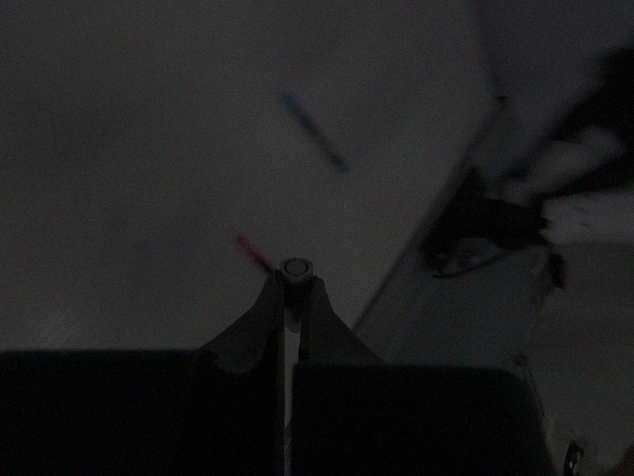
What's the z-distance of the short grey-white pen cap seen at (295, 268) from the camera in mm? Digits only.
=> 140
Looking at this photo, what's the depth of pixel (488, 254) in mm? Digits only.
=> 702
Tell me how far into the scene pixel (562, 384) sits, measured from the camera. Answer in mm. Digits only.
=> 1504
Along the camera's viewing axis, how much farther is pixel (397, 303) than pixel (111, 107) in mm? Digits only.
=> 264
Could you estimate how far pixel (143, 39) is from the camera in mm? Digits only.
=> 281
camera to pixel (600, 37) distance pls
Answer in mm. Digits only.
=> 591
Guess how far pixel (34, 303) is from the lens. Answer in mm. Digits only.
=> 256
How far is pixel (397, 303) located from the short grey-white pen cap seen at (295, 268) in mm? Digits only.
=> 422
